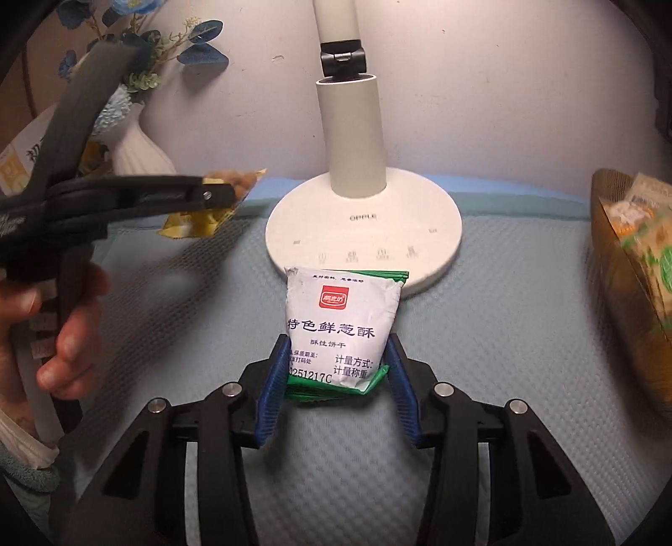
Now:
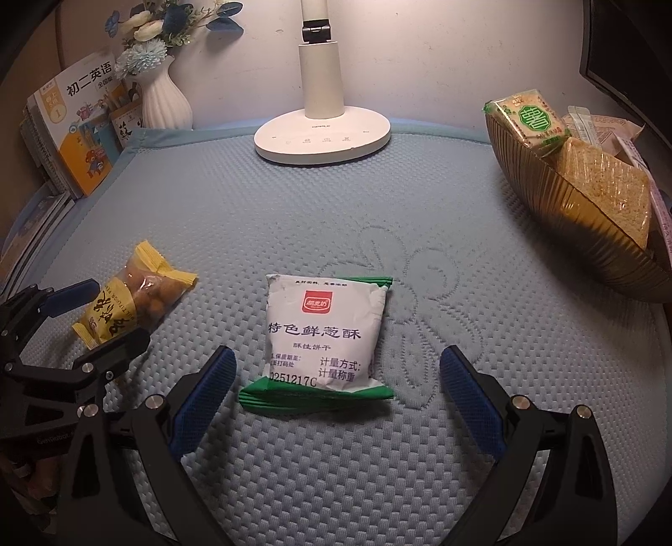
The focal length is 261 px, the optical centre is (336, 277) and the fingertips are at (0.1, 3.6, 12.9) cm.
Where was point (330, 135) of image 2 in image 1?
[384, 243]
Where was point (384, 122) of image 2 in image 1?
[452, 207]
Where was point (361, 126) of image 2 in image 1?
[422, 216]
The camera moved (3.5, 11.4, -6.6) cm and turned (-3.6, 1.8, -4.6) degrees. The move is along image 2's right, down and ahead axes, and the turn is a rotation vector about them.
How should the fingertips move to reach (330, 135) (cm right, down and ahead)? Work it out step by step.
Match in image 1: (384, 243)
Lens distortion: too large to triangulate
Depth: about 24.1 cm
Right of the camera: about -0.6 cm
Down from the camera: about -14.6 cm
Offset = (right, down, depth) - fingertips = (-0.6, -14.6, 24.1) - (0.1, 3.6, 12.9) = (-0.7, -18.2, 11.2) cm
Between the fingers? no
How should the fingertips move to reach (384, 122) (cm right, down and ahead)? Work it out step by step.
Match in image 1: (452, 207)
Lens distortion: too large to triangulate
Depth: about 25.9 cm
Right of the camera: about 5.6 cm
Down from the camera: about -17.9 cm
Offset = (right, down, depth) - fingertips = (5.6, -17.9, 25.9) - (0.1, 3.6, 12.9) = (5.5, -21.5, 13.0) cm
Between the fingers? no
